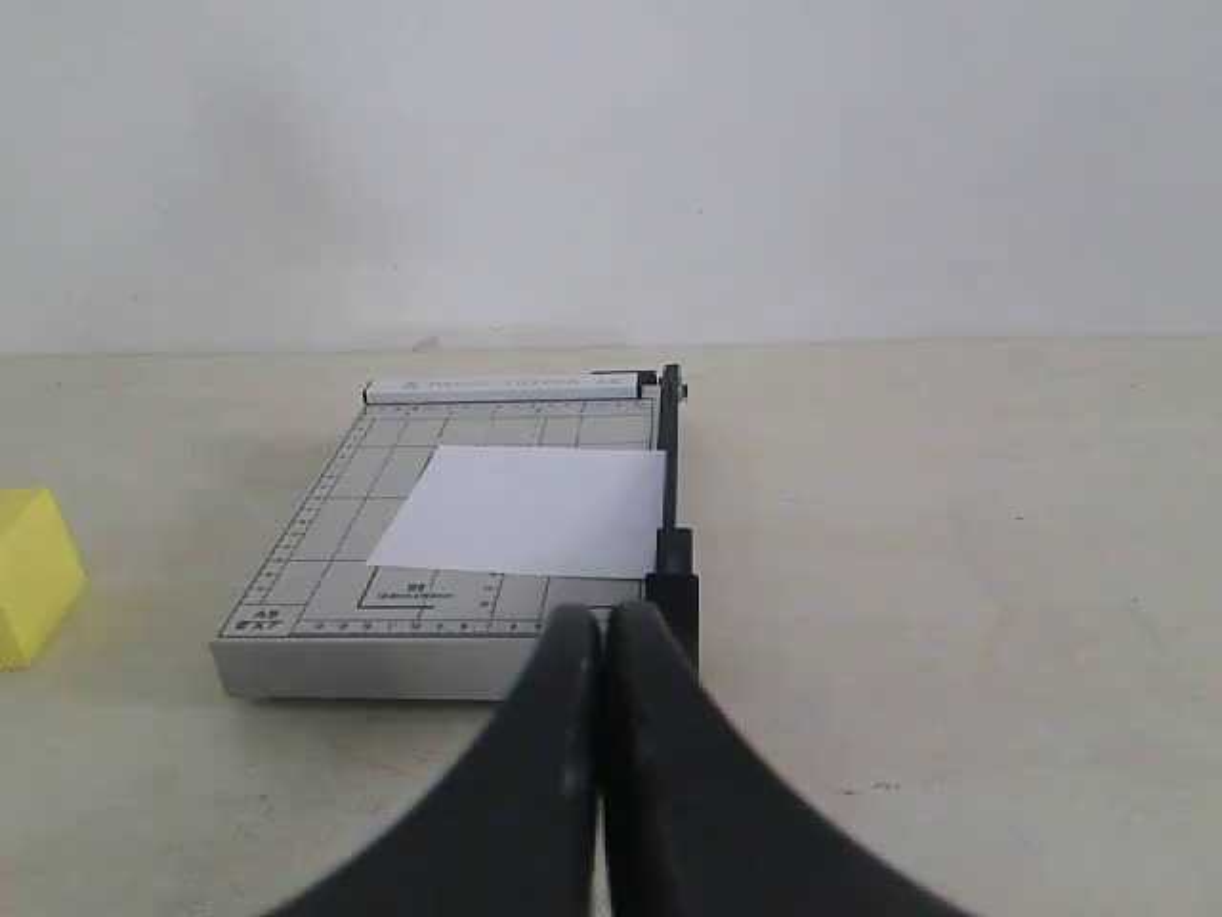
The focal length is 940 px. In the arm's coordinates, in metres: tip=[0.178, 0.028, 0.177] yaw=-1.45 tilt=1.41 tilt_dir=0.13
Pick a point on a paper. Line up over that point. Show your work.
Paper: pixel (537, 511)
Spot straight below the gripper: below the image
Error right in the image ≈ -0.043 m
Error up in the image ≈ 0.279 m
Image right, in the arm's axes = (cos(yaw), sin(yaw)) = (cos(-1.45), sin(-1.45)) = (0.121, -0.993)
Image up, in the arm's axes = (-sin(yaw), cos(yaw)) = (0.993, 0.121)
Move = error right * image right + error up * image up = -0.043 * (0.121, -0.993) + 0.279 * (0.993, 0.121) = (0.272, 0.076) m
Goal = tip + move = (0.178, 0.028) + (0.272, 0.076) = (0.450, 0.104) m
Distance to move = sqrt(0.272^2 + 0.076^2) = 0.282 m
Lined up before moving (within 0.02 m)? 0.282 >= 0.02, so no
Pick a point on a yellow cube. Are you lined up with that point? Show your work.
Yellow cube: pixel (41, 564)
Spot straight below the gripper: below the image
Error right in the image ≈ -0.275 m
Error up in the image ≈ 0.266 m
Image right, in the arm's axes = (cos(yaw), sin(yaw)) = (cos(-1.45), sin(-1.45)) = (0.121, -0.993)
Image up, in the arm's axes = (-sin(yaw), cos(yaw)) = (0.993, 0.121)
Move = error right * image right + error up * image up = -0.275 * (0.121, -0.993) + 0.266 * (0.993, 0.121) = (0.231, 0.305) m
Goal = tip + move = (0.178, 0.028) + (0.231, 0.305) = (0.409, 0.333) m
Distance to move = sqrt(0.231^2 + 0.305^2) = 0.383 m
Lined up (within 0.02 m)? 0.383 >= 0.02, so no
